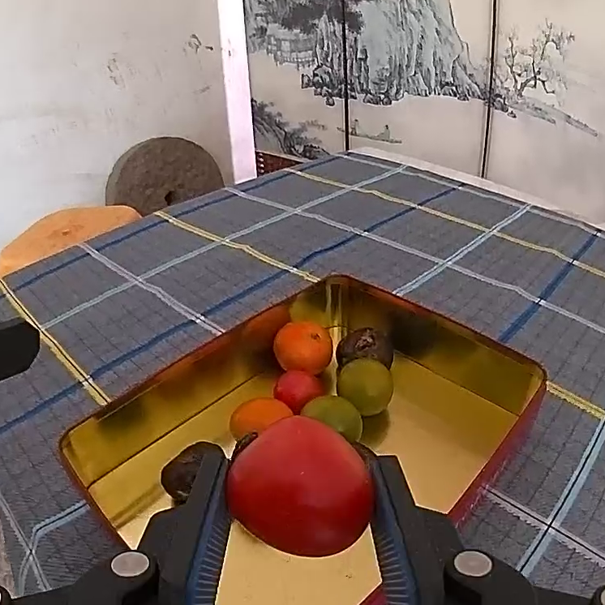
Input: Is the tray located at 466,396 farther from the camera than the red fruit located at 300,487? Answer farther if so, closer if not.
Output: farther
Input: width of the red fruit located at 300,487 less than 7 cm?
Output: yes
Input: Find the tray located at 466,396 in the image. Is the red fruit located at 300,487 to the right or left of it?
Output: left
